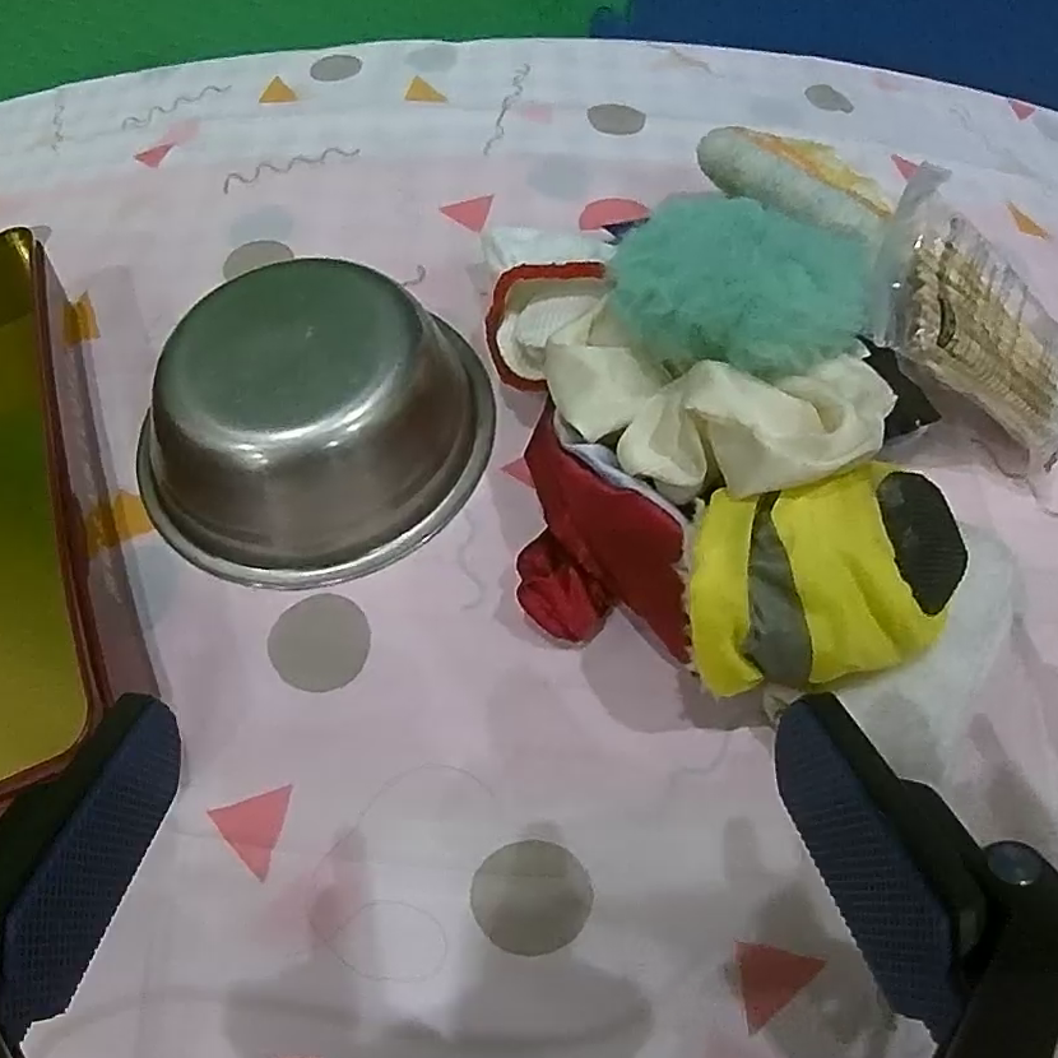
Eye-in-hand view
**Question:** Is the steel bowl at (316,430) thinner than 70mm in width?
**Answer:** No.

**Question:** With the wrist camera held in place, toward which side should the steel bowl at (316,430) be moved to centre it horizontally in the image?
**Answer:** Right.

